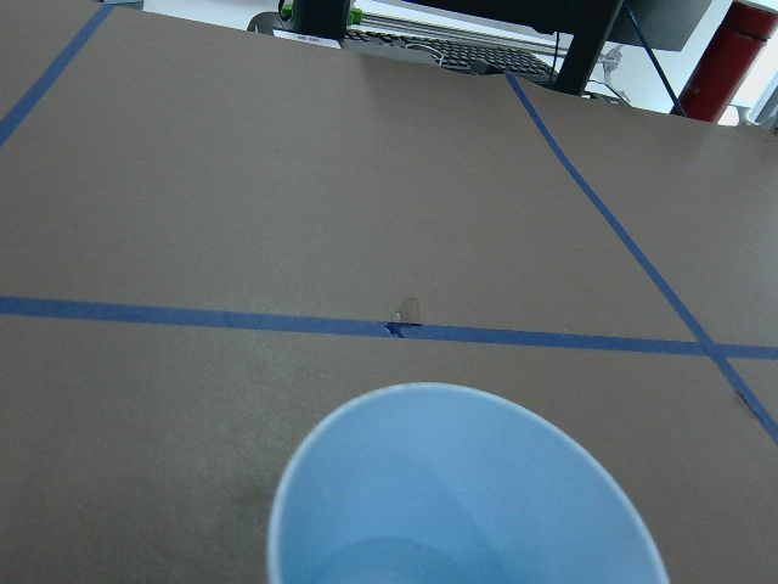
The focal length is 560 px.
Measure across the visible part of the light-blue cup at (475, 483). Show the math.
True size ≈ 7.9 cm
Endpoints: (280, 483), (615, 483)
Size in the image = 615 - 280 = 335 px
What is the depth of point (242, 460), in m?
0.20
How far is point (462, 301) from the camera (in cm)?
29.9
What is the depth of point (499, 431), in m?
0.14
